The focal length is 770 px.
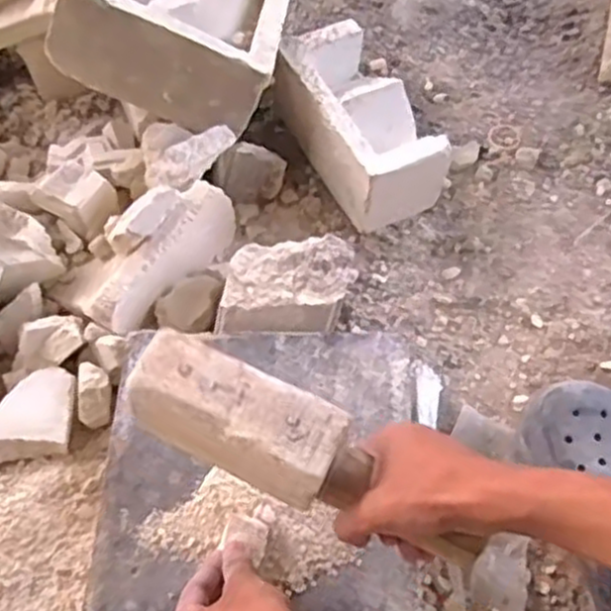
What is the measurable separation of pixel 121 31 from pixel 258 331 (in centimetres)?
30.5

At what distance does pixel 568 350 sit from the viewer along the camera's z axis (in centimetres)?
73.4

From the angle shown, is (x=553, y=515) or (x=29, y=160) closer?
(x=553, y=515)

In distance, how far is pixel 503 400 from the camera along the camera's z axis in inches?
28.07

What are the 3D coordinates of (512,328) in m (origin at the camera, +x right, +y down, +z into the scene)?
(0.208, 0.023, 0.756)

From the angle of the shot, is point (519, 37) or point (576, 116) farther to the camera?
point (519, 37)

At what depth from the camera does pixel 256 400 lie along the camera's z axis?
48.3 cm

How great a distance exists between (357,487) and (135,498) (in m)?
0.204

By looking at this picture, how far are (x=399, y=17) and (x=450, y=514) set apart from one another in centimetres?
67.6

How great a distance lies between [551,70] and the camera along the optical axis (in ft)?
2.941

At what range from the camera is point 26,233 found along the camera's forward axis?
0.699m

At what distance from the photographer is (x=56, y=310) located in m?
0.740

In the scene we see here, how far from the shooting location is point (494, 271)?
2.587ft

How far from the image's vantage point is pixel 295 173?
85.2cm

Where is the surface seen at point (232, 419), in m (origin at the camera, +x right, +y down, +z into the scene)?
(-0.044, 0.070, 0.477)

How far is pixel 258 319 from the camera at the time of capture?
26.72 inches

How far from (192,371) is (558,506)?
0.760 feet

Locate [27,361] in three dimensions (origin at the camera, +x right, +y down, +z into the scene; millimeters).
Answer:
(-242, 49, 696)

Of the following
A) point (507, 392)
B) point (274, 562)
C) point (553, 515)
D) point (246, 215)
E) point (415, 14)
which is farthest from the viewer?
point (415, 14)

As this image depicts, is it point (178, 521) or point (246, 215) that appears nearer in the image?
point (178, 521)

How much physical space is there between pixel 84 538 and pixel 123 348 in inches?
6.17

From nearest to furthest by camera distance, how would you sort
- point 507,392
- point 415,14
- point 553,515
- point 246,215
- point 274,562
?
point 553,515
point 274,562
point 507,392
point 246,215
point 415,14

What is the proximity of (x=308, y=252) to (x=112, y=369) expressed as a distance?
19.9 cm
